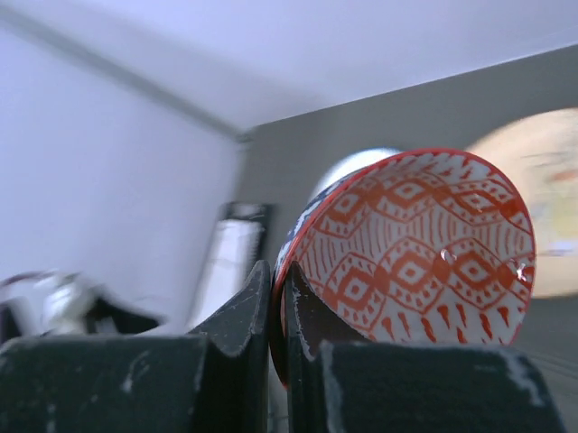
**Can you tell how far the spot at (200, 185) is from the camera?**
Around 90.2 cm.

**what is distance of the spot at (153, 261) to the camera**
Around 84.8 cm.

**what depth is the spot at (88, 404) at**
Around 3.0 cm.

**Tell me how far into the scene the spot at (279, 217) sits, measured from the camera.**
Around 73.4 cm.

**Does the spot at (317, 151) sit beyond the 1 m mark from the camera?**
No.

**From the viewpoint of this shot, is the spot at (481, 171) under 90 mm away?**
No.

